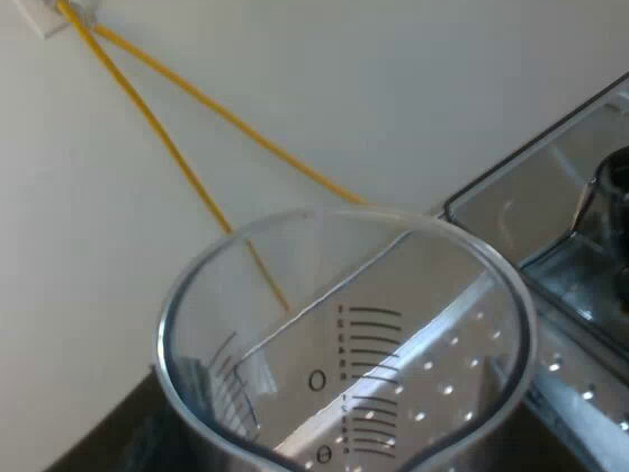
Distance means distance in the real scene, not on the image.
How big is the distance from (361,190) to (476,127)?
0.693ft

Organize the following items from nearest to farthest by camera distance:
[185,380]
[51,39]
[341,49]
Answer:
[185,380] < [51,39] < [341,49]

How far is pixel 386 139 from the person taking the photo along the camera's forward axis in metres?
1.044

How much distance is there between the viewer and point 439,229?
109 millimetres

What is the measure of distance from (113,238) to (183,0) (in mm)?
332

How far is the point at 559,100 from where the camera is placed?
3.663ft

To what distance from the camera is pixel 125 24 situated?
34.18 inches

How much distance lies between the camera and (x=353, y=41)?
975 millimetres

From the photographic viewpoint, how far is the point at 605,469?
0.078 m

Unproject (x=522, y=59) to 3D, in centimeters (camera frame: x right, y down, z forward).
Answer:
(32.5, -27.6, 107.4)

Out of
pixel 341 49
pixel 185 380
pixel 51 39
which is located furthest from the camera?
pixel 341 49

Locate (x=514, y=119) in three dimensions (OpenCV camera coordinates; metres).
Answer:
(0.323, -0.187, 1.102)

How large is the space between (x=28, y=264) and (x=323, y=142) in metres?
0.443

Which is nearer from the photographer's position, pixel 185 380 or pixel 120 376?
pixel 185 380

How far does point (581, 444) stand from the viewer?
0.276ft

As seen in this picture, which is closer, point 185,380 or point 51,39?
point 185,380

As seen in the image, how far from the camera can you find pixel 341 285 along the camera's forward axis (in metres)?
0.121

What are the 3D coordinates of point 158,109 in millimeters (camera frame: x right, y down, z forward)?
(-206, -166, 917)

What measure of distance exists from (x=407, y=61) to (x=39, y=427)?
762mm

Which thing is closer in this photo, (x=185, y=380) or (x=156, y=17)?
(x=185, y=380)

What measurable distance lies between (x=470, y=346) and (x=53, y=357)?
38.44 inches

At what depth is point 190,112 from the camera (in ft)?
3.055

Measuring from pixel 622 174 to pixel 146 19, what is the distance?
73.9 centimetres
